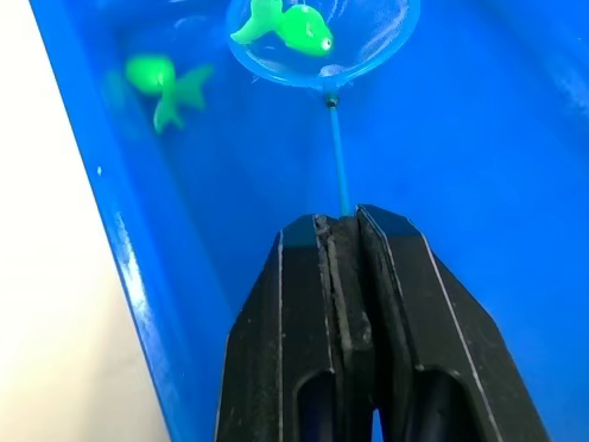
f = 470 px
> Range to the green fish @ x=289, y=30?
0.168 meters or so.
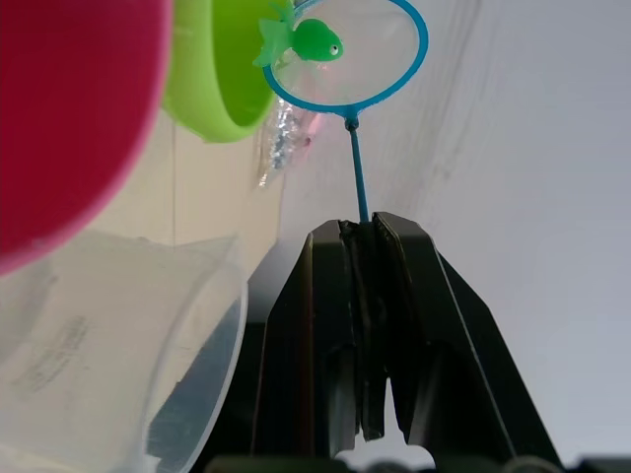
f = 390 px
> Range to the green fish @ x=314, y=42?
0.168 meters or so.
